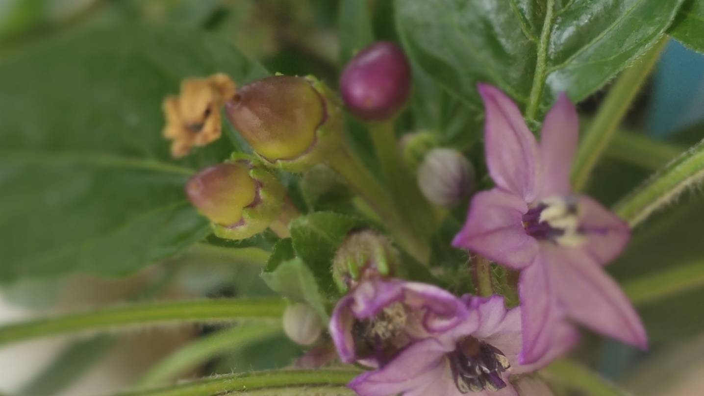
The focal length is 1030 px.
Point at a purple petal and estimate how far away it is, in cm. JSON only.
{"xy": [510, 145], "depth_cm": 8.4}
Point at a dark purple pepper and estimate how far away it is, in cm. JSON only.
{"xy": [376, 82], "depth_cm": 10.6}
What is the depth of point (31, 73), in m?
0.146
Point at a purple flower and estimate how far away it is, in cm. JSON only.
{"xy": [547, 229], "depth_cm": 9.0}
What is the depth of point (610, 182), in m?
0.148
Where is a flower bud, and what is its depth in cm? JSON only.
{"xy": [287, 119], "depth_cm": 9.1}
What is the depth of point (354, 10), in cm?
12.6
